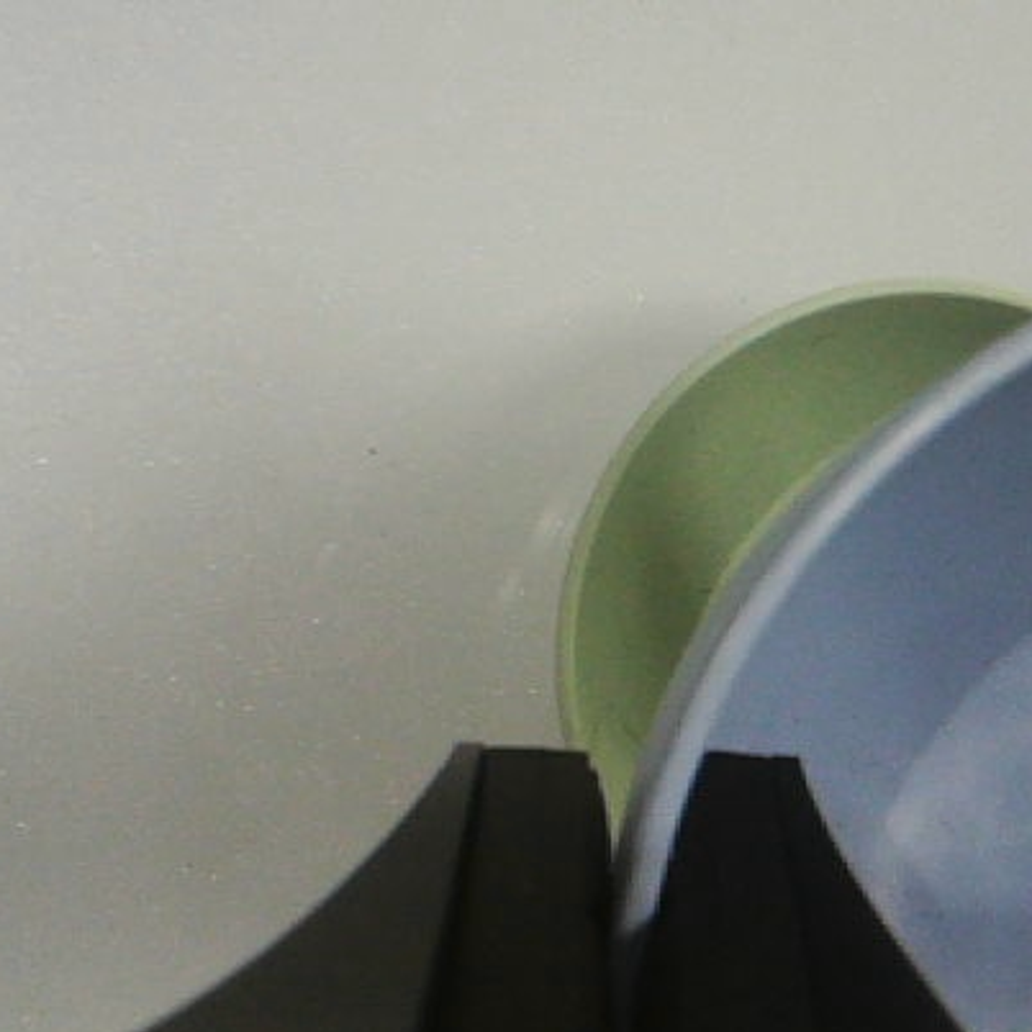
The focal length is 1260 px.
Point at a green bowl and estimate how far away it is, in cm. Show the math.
Pixel: (794, 391)
Edges: (560, 701), (903, 286)
Size in the image = √((903 − 560)² + (701 − 286)²) = 538 px
True size ≈ 9.2 cm
Distance = focal length × true size / size in the image = 1260 × 9.2 / 538 = 21.5 cm
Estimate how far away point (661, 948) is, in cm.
9.0
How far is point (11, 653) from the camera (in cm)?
25.5
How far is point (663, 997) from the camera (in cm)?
8.4
